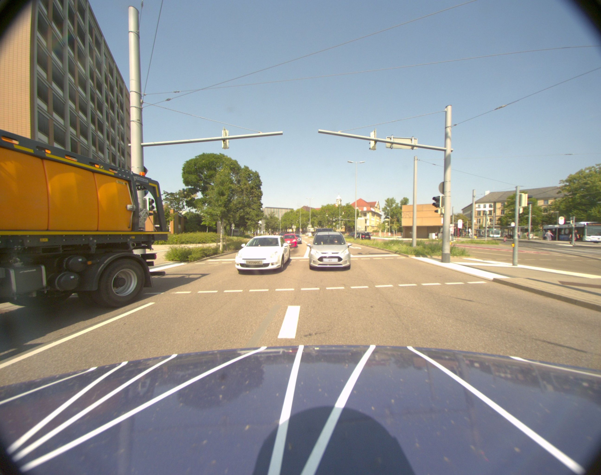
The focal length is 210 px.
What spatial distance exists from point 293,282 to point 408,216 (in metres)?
47.2

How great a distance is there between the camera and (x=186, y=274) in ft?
29.6

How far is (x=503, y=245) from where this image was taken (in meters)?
23.0

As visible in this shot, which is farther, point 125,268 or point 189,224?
point 189,224

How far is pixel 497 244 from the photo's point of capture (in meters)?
24.2

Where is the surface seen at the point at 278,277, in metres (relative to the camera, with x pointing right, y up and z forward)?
(-0.89, -1.44, 8.17)

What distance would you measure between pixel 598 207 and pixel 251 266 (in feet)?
313

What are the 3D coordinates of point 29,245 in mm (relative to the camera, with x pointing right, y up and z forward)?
(-4125, -87, 3201)

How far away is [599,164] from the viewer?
5913 cm

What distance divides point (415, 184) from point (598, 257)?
1211cm

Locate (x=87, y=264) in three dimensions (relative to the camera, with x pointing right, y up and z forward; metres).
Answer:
(-4.44, -0.51, 4.38)

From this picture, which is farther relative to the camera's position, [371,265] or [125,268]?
[371,265]

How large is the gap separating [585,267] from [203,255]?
19.7m

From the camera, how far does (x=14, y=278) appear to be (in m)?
3.18

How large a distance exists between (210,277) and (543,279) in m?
11.8

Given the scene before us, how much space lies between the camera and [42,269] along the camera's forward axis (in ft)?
11.9

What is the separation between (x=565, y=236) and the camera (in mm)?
33637

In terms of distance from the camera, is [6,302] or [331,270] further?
[331,270]

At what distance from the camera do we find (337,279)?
7609 millimetres

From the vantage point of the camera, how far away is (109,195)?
14.6ft

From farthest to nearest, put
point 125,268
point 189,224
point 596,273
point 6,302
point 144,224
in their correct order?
point 189,224 > point 596,273 > point 144,224 > point 125,268 > point 6,302

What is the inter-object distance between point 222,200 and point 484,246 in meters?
26.9

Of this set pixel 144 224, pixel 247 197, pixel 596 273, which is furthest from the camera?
pixel 247 197
